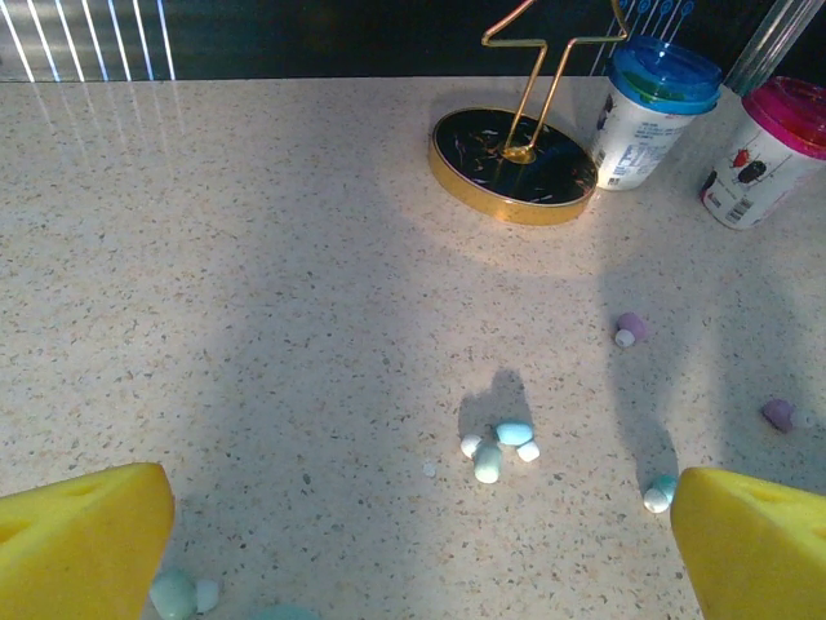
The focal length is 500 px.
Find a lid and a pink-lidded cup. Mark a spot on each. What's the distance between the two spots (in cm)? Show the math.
Lid: at (658, 74), depth ≈ 40.4 cm
Pink-lidded cup: at (776, 149), depth ≈ 41.2 cm
Difference in the image plane ≈ 11.7 cm
Depth difference = 41.2 − 40.4 = 0.8 cm
Straight-line distance = √(difference in the image plane² + depth difference²) = √(11.7² + 0.8²) = 11.7 cm
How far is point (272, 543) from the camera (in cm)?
23.1
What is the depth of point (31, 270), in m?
0.303
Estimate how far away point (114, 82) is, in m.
0.448
